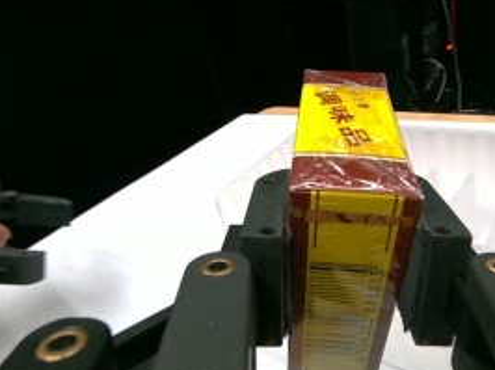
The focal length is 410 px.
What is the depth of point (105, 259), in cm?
41.3
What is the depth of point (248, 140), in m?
0.60
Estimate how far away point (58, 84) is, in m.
1.06
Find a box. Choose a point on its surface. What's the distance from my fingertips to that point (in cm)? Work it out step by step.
Where the fingertips would meet: at (334, 211), depth ≈ 11.2 cm
Box: at (356, 196), depth ≈ 7.5 cm
Ahead = object depth - fingertip depth = 7.5 - 11.2 = -3.7 cm
Right of the fingertips ≈ 0.1 cm
Down from the fingertips ≈ -0.5 cm
Straight-line distance = sqrt(ahead^2 + right^2 + down^2) = sqrt((-3.7)^2 + 0.1^2 + (-0.5)^2) = 3.7 cm
